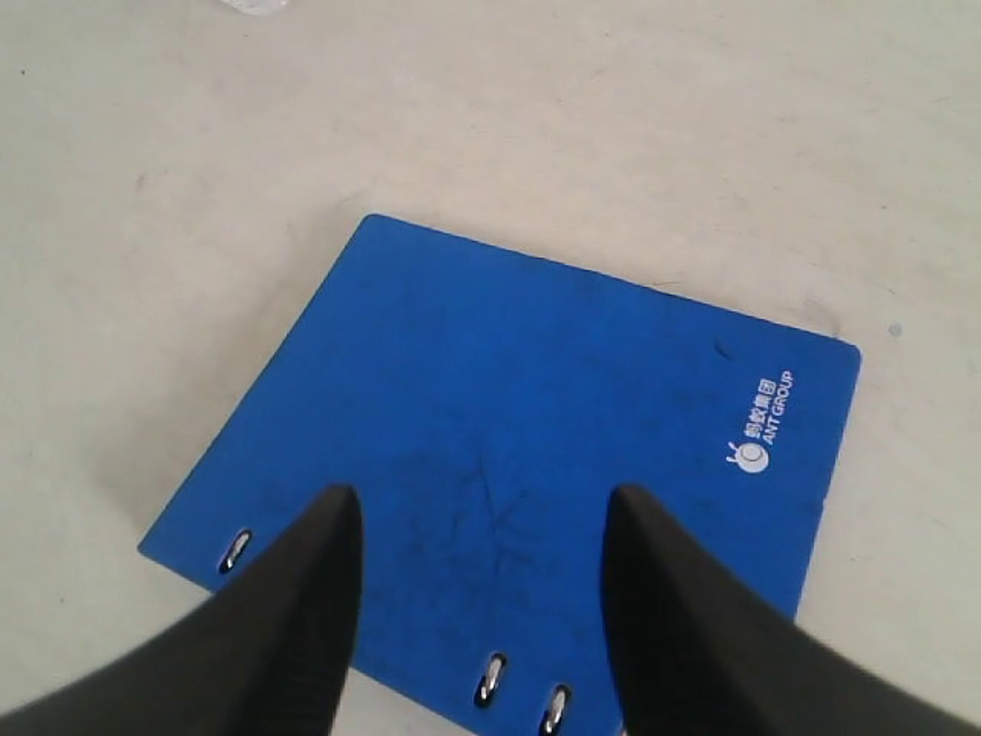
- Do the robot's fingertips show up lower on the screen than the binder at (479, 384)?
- yes
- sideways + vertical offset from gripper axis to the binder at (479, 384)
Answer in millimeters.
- 1 millimetre to the left, then 35 millimetres down
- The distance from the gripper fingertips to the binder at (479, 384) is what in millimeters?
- 142 millimetres
